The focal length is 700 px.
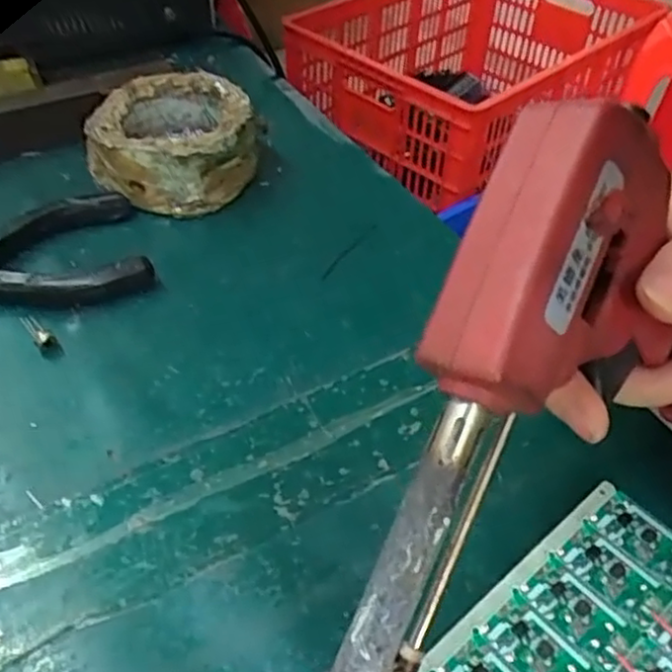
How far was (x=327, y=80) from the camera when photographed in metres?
1.324

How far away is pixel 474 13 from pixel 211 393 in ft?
5.697

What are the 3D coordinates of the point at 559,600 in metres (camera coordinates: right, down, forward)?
(0.071, 0.084, 0.224)

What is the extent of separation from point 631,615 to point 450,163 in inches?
40.14

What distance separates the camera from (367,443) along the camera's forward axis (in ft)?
0.901

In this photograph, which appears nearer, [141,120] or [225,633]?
[225,633]

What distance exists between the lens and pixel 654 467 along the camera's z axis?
282 mm

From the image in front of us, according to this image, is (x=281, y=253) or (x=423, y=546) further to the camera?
(x=281, y=253)

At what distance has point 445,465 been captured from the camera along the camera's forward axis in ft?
0.563

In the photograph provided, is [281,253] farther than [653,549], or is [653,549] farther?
[281,253]

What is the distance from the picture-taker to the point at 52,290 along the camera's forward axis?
0.313m

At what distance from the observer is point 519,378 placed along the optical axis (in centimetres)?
16.7

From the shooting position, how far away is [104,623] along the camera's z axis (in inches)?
8.79

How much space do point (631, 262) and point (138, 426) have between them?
0.614ft

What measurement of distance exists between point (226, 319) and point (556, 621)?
0.182 m

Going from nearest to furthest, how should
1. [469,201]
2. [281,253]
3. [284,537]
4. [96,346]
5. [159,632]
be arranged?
[159,632] → [284,537] → [96,346] → [281,253] → [469,201]

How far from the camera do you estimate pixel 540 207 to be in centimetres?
17.3

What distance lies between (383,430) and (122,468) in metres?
0.101

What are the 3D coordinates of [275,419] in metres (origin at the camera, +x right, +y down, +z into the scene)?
(-0.024, 0.034, 0.282)

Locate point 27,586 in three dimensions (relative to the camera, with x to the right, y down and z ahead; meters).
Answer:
(-0.101, 0.082, 0.231)

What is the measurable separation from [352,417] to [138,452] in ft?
0.275

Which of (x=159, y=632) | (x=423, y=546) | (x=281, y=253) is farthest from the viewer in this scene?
(x=281, y=253)

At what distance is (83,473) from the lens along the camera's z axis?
26.0 cm
